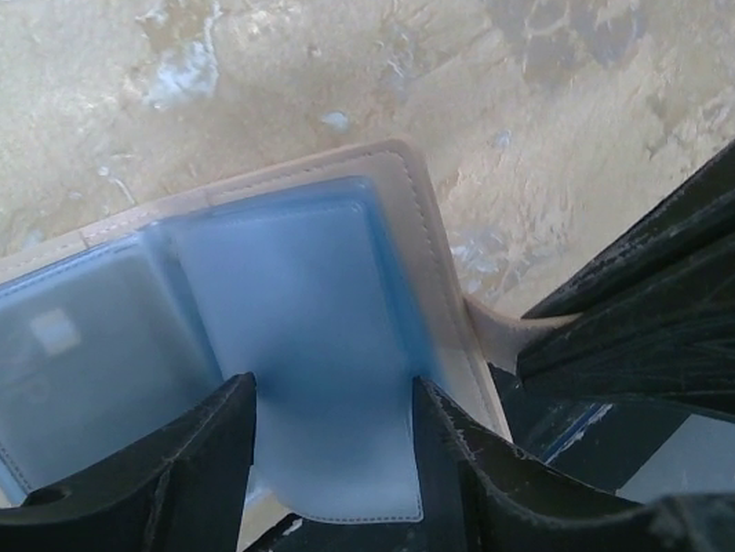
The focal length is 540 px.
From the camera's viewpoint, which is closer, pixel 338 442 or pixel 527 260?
pixel 338 442

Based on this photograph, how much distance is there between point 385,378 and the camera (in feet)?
0.467

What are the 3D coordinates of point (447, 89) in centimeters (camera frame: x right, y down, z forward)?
(2.8, -6.6, 19.4)

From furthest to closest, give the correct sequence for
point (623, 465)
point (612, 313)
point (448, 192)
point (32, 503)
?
point (623, 465) > point (448, 192) > point (612, 313) > point (32, 503)

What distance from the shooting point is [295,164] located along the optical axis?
0.171 meters

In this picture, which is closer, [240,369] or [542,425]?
[240,369]

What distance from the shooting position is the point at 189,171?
15.7 cm

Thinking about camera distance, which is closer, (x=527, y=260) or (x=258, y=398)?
(x=258, y=398)

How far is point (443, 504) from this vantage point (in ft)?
0.302

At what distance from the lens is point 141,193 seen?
0.151m

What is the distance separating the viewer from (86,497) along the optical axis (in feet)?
0.223

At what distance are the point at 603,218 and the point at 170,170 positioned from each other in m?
0.184

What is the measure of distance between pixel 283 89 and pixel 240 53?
0.016 m

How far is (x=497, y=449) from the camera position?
0.092 m

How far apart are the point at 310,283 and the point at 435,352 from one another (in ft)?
0.118

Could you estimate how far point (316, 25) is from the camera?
168 millimetres

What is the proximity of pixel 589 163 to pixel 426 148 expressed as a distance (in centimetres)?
8.4

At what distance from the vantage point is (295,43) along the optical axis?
166mm

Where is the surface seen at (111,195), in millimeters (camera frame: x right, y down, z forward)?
(-71, -22, 148)

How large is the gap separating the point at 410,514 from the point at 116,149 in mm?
135

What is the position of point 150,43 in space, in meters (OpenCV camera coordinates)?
(-0.059, -0.063, 0.148)

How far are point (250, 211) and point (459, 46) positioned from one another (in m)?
0.107

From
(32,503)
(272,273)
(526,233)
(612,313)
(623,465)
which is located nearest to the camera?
(32,503)
